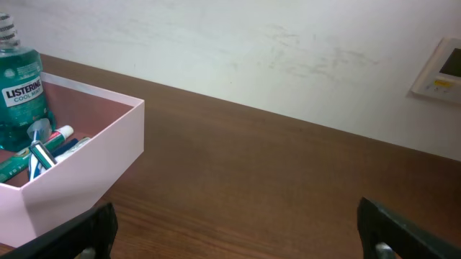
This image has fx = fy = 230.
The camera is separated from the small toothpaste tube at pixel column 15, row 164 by 29.0 centimeters.
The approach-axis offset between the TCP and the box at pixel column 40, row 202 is 8.2 centimeters.
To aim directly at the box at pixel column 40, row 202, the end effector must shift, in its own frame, down.
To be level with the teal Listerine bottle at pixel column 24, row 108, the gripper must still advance 21.9 centimeters.
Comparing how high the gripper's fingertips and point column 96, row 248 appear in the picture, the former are higher.
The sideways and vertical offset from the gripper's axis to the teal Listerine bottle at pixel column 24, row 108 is 27.5 centimeters left and 3.4 centimeters down.
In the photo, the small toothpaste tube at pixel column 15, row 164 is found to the left of the gripper.
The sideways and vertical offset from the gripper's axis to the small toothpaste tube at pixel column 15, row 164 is 26.9 centimeters left and 9.0 centimeters down.
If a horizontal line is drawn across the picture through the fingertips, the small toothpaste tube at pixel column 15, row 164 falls above it.
